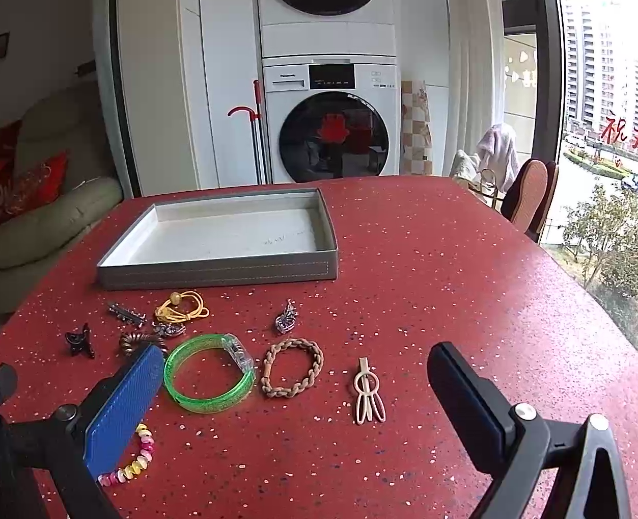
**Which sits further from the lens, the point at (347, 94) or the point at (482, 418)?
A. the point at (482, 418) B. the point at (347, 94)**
B

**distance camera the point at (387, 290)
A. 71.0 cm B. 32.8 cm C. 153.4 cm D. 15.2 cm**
B

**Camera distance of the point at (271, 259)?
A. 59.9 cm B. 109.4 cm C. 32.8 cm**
C

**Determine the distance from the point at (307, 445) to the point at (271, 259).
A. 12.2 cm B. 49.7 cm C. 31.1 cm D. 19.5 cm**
D

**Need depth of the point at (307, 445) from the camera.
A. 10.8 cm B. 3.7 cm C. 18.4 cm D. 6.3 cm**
C

